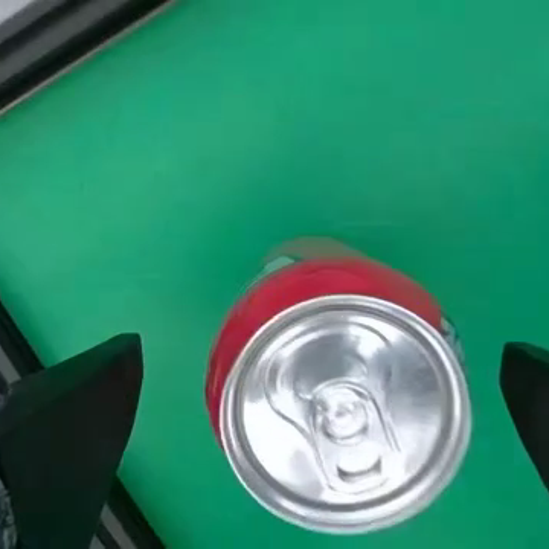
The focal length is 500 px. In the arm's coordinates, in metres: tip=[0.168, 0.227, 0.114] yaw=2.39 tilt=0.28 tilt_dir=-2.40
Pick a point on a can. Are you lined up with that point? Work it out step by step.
Can: at (339, 398)
Going straight down, the gripper lands at: (319, 365)
Gap right in the image ≈ 0.004 m
Gap up in the image ≈ -0.007 m
Image right, in the arm's axes = (cos(yaw), sin(yaw)) = (cos(2.39), sin(2.39)) = (-0.731, 0.683)
Image up, in the arm's axes = (-sin(yaw), cos(yaw)) = (-0.683, -0.731)
Move = gap right · image right + gap up · image up = 0.004 · (-0.731, 0.683) + (-0.007) · (-0.683, -0.731) = (0.002, 0.008) m
Target = tip + move = (0.168, 0.227) + (0.002, 0.008) = (0.170, 0.235) m
Length of the move = √(0.002² + 0.008²) = 0.008 m
Lined up (within 0.02 m)? 0.008 < 0.02, so yes
